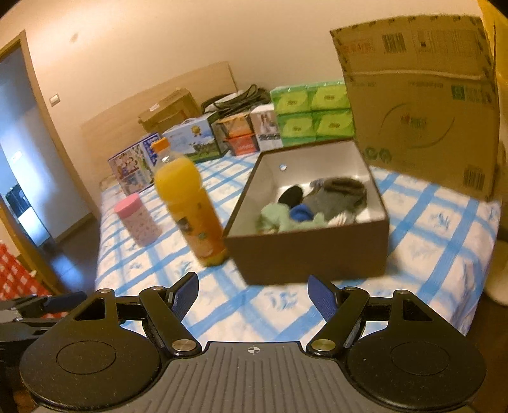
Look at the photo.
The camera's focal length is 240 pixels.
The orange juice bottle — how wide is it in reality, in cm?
8.3 centimetres

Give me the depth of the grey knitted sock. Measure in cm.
43.8 centimetres

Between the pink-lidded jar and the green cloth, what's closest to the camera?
The green cloth

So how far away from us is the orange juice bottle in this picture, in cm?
41.6 centimetres

